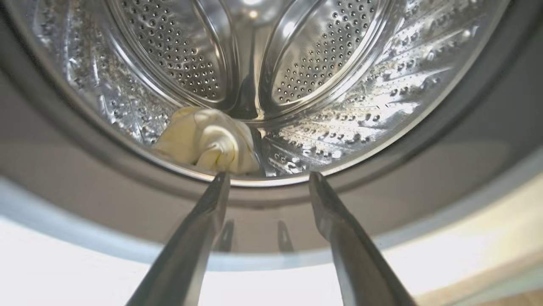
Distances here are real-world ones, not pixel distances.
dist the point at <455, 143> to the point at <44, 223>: 27 cm
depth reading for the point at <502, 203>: 14 cm
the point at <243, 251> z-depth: 16 cm
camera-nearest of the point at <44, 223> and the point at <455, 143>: the point at <44, 223>
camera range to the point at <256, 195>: 21 cm
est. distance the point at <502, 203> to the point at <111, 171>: 28 cm
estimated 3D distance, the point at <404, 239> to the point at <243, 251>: 13 cm
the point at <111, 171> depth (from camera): 15 cm
